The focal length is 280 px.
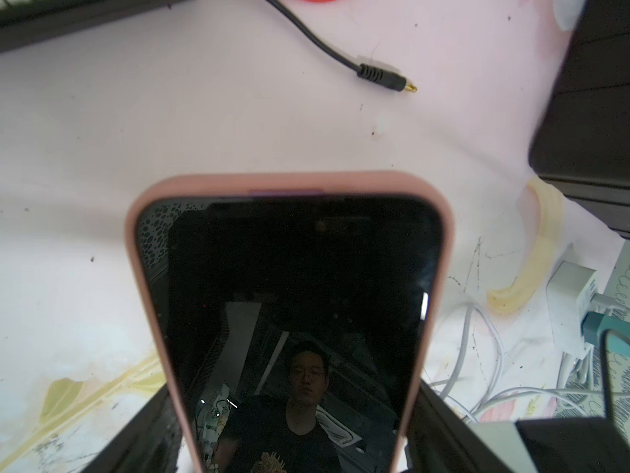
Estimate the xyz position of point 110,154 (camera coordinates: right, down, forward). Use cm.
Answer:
(-8.5, -3.2, 10.9)

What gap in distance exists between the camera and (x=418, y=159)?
0.205m

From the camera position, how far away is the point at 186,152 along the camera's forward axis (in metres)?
0.124

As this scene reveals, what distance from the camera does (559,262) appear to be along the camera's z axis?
386 mm

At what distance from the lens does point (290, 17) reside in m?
0.132

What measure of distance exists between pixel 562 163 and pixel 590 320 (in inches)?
9.74

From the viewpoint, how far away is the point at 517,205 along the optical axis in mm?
293

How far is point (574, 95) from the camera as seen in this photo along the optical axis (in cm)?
26.0

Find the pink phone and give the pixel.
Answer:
(289, 293)

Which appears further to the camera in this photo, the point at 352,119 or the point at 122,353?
the point at 352,119

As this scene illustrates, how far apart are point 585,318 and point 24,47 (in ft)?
1.885

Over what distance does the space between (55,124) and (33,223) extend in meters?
0.037

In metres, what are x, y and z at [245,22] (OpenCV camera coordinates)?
(-0.032, -0.092, 0.125)

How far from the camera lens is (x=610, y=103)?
23.9cm

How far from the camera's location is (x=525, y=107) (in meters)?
0.259

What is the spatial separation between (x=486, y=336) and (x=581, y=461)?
0.273 meters

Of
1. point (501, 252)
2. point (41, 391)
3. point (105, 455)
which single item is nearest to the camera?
point (105, 455)

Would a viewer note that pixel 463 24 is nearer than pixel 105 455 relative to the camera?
No
